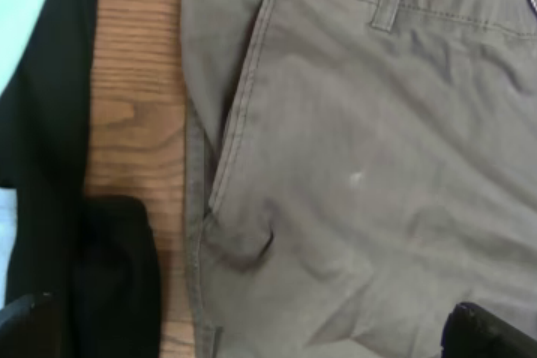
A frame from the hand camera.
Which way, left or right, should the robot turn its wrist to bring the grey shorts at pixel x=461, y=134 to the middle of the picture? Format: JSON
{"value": "right"}

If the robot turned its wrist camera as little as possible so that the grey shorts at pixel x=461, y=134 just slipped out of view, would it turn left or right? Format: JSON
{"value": "left"}

